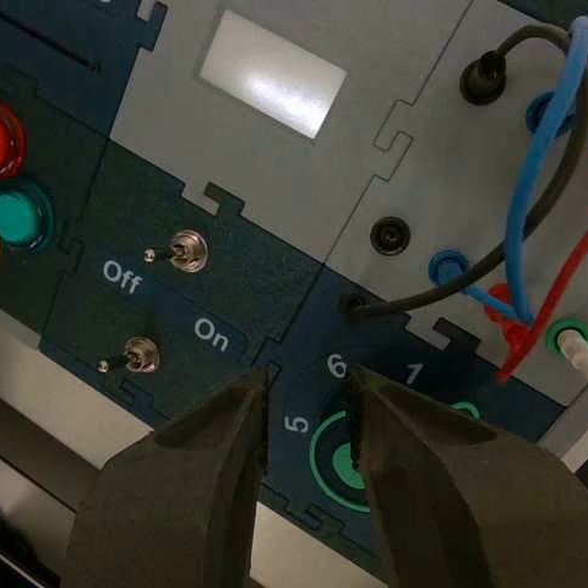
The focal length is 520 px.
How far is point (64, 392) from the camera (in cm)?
36.2
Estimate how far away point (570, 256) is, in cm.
15.4
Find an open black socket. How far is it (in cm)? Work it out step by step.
Position in the image: (390, 237)
Edges: (370, 236), (410, 236)
Size in pixels = 410 − 370 = 40 px
Real size ≈ 1.4 cm
Depth = focal length × real size / size in pixels = 520 × 1.4 / 40 = 18.2 cm
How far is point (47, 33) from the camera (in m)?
0.202
